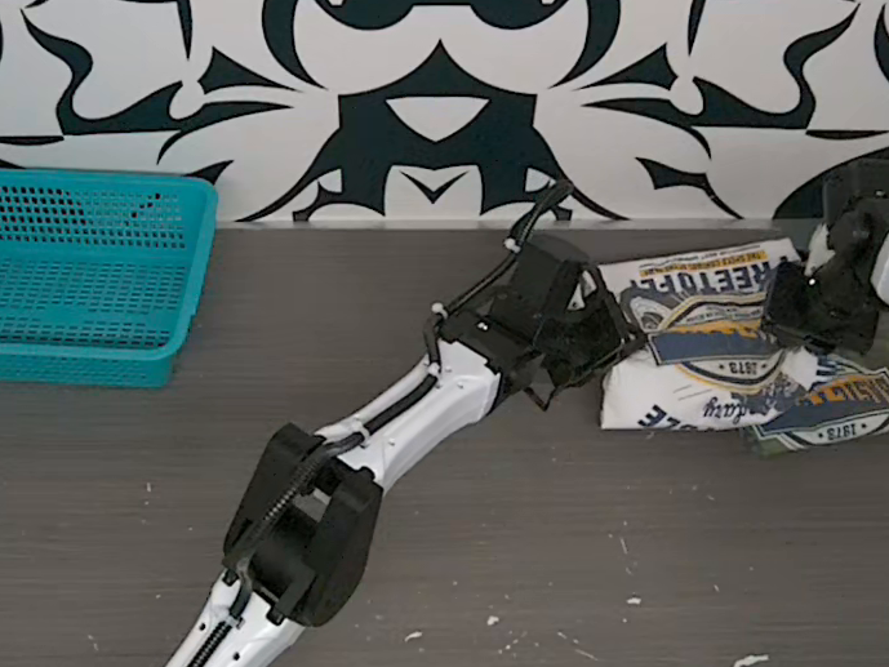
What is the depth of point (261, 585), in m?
0.713
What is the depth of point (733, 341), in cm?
102.5
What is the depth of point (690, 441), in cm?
102.1
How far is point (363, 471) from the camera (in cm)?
70.1
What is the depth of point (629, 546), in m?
0.963
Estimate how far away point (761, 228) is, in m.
1.263
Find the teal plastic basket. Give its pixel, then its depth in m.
(45, 276), 1.184 m
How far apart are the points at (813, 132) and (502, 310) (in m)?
0.550
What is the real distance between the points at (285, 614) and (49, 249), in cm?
67.2
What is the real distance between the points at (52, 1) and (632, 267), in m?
0.689
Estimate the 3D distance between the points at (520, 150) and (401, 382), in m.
0.516
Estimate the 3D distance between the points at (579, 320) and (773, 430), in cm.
23.7
